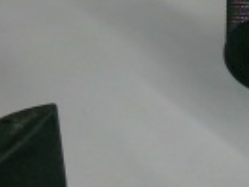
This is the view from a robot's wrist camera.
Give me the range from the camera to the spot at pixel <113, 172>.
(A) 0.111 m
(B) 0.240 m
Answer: (B) 0.240 m
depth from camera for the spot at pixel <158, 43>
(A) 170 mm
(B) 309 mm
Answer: (B) 309 mm
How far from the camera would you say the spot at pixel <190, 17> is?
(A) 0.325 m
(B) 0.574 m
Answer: (A) 0.325 m
